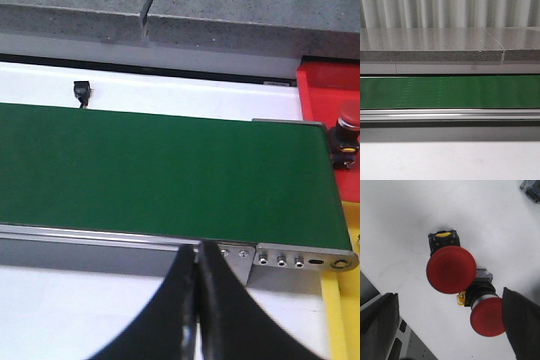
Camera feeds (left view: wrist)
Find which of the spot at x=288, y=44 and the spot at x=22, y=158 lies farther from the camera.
the spot at x=288, y=44
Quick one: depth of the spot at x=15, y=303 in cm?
33.6 centimeters
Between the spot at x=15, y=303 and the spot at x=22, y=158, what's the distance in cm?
12.9 centimeters
